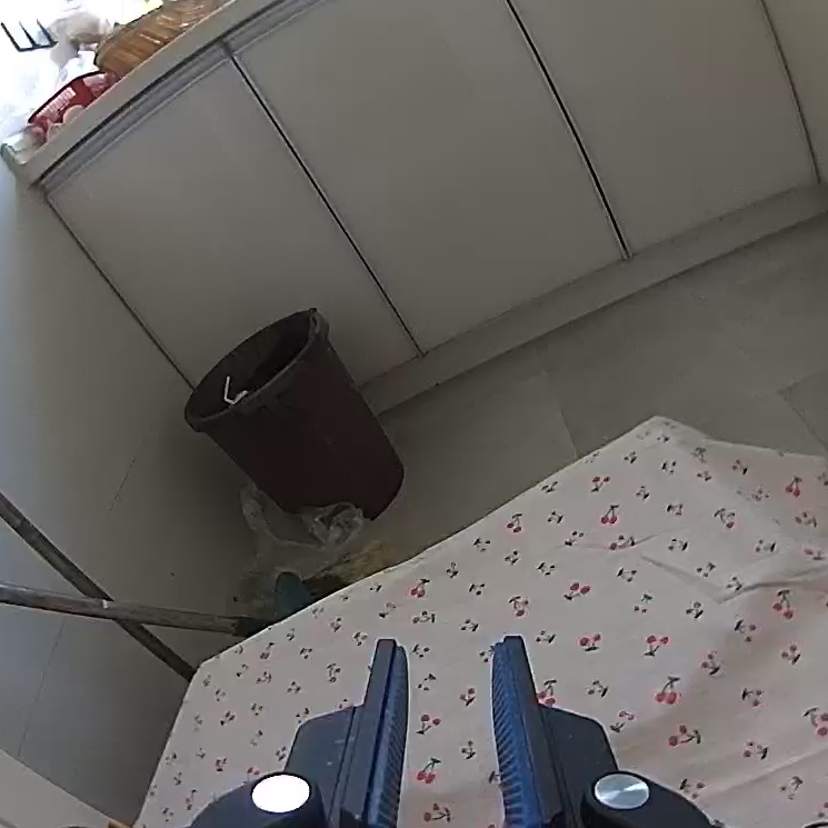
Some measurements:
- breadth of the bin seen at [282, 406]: 22 centimeters
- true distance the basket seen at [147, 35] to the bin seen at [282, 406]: 71 centimeters
